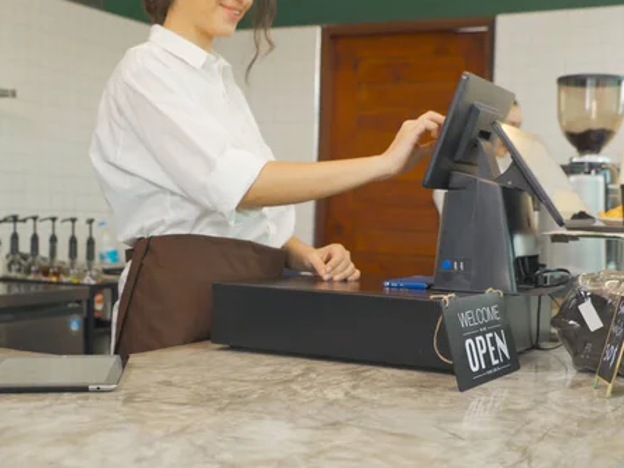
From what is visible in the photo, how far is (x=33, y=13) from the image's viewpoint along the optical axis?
4452 mm

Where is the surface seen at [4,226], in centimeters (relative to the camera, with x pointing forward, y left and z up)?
(438, 146, 4)

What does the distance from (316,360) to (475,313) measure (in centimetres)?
28

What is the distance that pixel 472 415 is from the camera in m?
1.07

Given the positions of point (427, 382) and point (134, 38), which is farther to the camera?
point (134, 38)

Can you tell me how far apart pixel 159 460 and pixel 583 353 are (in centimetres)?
72

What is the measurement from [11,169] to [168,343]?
119 inches

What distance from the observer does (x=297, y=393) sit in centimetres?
117

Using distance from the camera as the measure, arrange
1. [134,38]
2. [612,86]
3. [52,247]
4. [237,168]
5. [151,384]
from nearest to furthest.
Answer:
[151,384]
[237,168]
[612,86]
[52,247]
[134,38]

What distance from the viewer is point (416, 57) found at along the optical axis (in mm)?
5054

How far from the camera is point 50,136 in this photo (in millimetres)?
4626

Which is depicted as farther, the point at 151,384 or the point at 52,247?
the point at 52,247

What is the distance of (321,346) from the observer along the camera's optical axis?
1425 millimetres

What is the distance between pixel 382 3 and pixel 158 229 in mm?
3615

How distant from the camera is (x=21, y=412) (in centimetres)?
104

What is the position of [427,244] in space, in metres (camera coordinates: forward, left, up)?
(5.05, -0.65, -0.06)

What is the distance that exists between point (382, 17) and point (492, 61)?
690mm

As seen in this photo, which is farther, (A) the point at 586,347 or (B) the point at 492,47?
(B) the point at 492,47

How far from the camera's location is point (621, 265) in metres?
1.81

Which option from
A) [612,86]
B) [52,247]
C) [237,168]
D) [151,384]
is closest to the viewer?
[151,384]

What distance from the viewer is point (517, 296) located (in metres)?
1.47

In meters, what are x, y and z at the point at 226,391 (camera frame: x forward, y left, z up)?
(1.18, 0.11, -0.20)

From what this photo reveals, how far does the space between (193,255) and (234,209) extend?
0.14 meters
